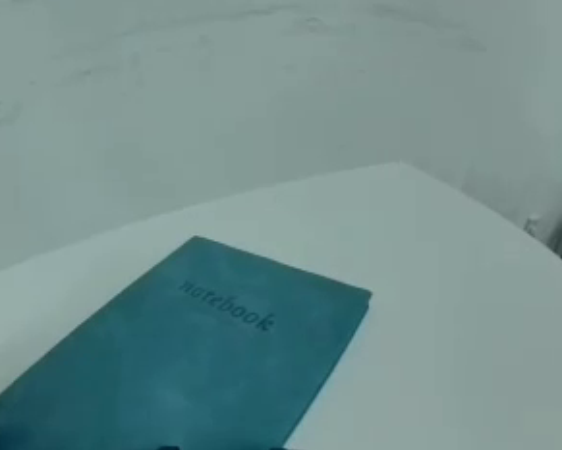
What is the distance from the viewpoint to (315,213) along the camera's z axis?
11.38 inches

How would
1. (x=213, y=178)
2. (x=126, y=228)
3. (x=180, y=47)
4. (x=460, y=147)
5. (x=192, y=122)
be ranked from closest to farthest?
(x=126, y=228) → (x=180, y=47) → (x=192, y=122) → (x=213, y=178) → (x=460, y=147)

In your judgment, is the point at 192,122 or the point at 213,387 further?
the point at 192,122

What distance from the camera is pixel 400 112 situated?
1.986 feet

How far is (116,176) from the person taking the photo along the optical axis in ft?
1.457

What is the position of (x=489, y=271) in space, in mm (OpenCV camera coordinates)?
(165, 27, 214)

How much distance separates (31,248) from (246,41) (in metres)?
0.505

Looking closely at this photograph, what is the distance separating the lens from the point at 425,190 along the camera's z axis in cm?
33.0

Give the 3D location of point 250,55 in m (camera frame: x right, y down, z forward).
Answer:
(-0.039, -0.269, 0.454)

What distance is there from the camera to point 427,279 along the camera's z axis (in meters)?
0.206

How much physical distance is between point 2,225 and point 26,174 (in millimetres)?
108

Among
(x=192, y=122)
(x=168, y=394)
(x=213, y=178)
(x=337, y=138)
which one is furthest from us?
(x=337, y=138)

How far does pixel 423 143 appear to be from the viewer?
2.176 ft

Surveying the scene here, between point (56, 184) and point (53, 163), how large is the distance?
0.036 meters

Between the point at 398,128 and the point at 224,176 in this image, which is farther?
the point at 398,128

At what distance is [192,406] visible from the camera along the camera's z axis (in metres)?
0.111

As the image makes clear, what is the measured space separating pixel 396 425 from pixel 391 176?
0.295 m

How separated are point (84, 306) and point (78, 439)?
0.119m

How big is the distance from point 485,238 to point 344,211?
0.132 metres

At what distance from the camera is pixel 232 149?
0.509 metres

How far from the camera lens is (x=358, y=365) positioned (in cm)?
14.6

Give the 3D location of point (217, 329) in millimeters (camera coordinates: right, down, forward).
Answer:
(-32, 53, 142)

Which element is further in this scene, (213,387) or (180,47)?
(180,47)
